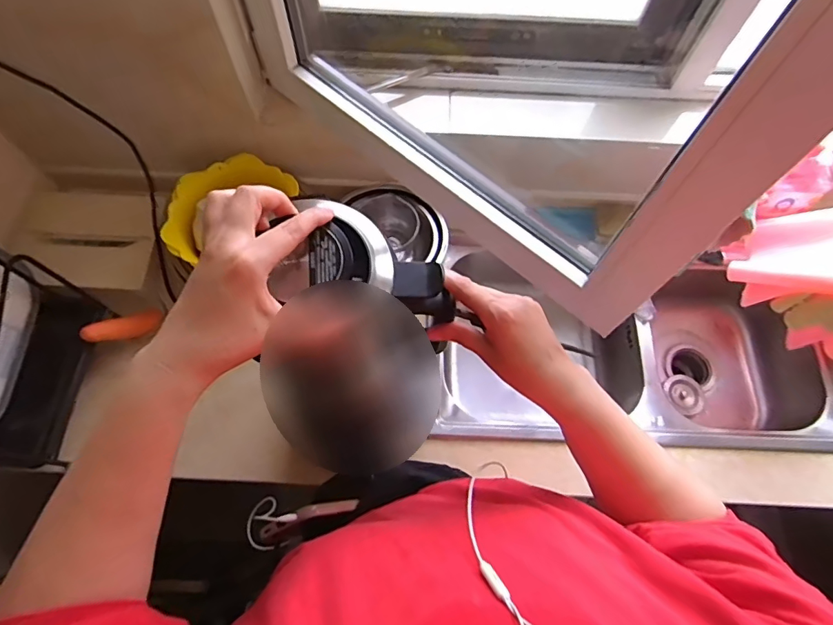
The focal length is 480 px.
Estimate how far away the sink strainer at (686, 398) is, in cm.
100.4
